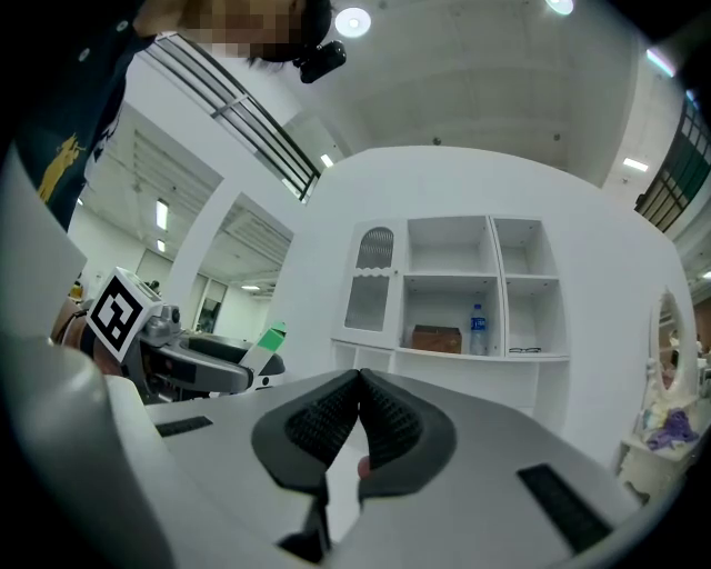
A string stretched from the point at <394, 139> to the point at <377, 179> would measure 3.64 m.
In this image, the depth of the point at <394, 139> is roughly 3.74 m.
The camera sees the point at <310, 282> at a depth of 1.51 m.
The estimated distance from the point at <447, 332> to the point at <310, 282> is 1.21 m.
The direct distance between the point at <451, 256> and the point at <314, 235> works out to 1.40 m.
